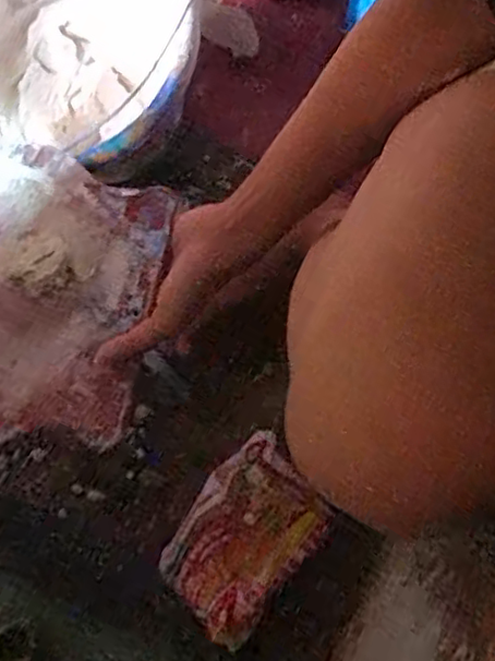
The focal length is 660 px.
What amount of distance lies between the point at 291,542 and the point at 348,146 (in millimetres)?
324

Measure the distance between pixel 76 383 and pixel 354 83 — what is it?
0.867 ft

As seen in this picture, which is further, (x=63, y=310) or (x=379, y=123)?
(x=63, y=310)

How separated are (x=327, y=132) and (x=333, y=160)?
0.70 inches

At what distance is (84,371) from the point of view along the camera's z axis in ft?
1.50

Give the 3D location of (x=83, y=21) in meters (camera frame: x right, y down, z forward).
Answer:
(-0.154, -0.291, 0.603)

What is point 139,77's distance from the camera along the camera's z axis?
618 millimetres

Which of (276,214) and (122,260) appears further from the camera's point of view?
(122,260)

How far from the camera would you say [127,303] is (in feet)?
1.50

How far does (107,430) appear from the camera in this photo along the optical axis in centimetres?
45.3

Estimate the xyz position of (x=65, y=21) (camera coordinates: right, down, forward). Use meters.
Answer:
(-0.170, -0.290, 0.604)

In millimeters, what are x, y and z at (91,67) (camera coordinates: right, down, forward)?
(-148, -250, 612)

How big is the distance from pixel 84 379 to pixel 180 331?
72mm

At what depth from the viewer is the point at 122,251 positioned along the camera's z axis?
46.0 cm

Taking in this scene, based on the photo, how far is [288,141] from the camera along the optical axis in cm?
40.2

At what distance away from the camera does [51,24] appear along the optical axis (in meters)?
0.60

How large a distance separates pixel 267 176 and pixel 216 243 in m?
0.06

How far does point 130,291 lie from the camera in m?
0.46

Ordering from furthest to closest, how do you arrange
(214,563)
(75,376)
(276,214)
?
1. (214,563)
2. (75,376)
3. (276,214)

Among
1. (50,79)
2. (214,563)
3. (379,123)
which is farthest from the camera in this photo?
(50,79)

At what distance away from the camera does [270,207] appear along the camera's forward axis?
41.6 cm

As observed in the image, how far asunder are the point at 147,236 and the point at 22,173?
0.329 feet

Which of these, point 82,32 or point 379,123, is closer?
point 379,123
